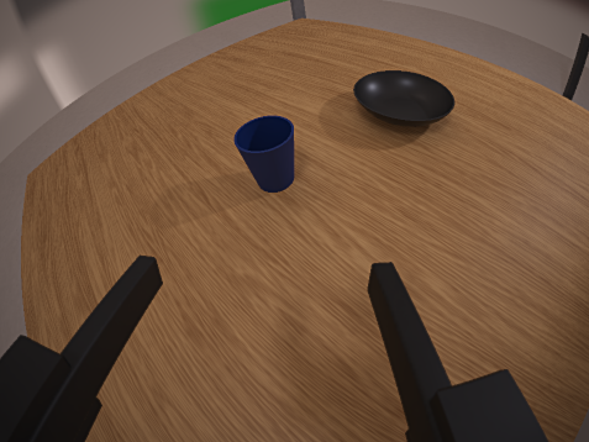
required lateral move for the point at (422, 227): right
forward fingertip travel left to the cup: 232 mm
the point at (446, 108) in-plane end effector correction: right by 267 mm / up by 55 mm
